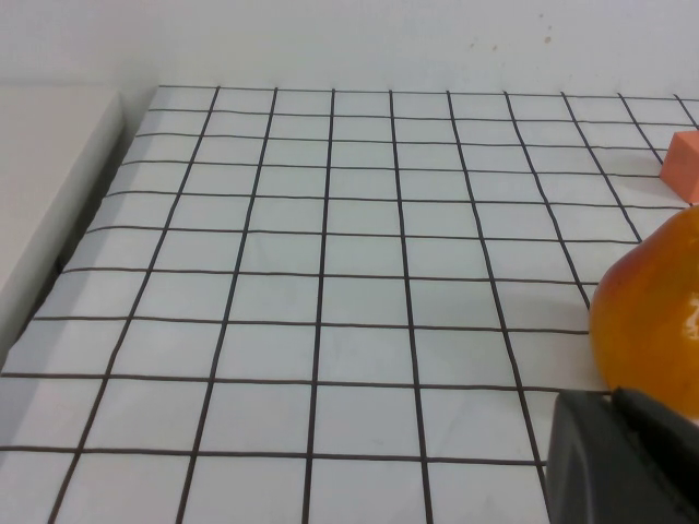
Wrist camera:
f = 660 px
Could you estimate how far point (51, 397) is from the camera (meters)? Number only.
0.354
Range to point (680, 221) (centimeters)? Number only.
32.3
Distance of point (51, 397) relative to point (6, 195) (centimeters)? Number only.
19.3
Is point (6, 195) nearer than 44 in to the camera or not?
yes
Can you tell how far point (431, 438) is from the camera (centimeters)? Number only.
34.6
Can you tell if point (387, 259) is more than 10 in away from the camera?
yes
